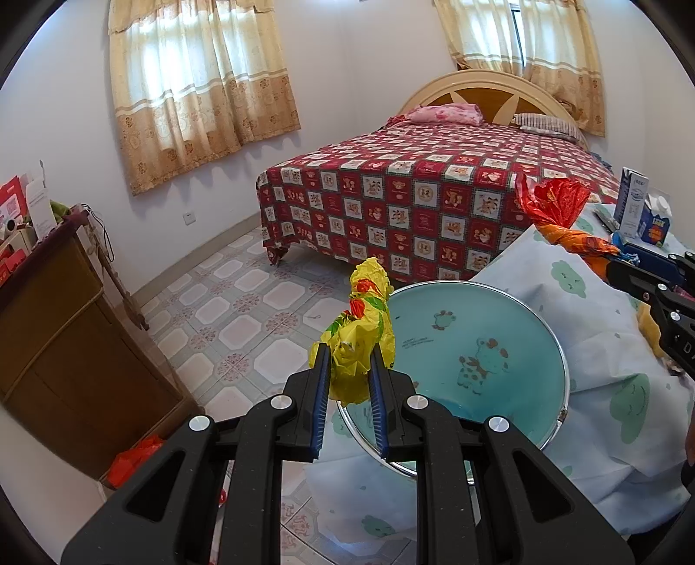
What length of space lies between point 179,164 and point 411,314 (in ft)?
6.045

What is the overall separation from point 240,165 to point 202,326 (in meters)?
1.324

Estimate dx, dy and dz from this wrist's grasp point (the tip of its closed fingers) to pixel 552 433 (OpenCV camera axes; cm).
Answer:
(15.4, 7.6, 0.3)

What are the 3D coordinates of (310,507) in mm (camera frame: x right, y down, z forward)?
(-104, 612, 549)

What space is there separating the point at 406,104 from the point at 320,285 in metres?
2.208

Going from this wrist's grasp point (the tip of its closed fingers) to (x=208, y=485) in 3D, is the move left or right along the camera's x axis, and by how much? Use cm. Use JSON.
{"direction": "left", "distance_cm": 3.6}

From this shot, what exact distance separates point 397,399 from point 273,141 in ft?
7.895

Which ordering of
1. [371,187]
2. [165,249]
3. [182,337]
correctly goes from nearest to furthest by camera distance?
[371,187] → [182,337] → [165,249]

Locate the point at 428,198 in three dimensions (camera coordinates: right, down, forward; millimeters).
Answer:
(248, -267, 766)

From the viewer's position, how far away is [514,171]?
606 millimetres

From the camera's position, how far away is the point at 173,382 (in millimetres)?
764

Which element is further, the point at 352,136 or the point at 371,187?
the point at 352,136

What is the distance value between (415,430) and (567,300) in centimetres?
26.6

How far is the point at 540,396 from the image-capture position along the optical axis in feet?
0.652

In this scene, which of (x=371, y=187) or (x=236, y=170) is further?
(x=236, y=170)

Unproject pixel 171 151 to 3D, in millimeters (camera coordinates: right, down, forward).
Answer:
(-1177, -898, 1338)

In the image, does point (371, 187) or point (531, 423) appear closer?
point (531, 423)

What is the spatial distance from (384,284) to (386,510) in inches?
13.37

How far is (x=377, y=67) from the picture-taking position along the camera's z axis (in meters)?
2.177

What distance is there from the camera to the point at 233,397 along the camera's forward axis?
2.899 ft

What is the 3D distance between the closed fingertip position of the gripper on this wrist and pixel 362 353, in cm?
2.2

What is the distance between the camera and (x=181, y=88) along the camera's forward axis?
117.7 cm

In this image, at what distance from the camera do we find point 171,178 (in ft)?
4.603

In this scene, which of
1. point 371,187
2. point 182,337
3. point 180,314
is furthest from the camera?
point 180,314

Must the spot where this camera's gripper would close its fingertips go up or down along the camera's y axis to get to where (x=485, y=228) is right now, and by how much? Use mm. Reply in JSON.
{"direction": "up", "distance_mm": 203}

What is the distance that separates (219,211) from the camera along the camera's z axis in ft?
6.075

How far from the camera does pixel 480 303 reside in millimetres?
289
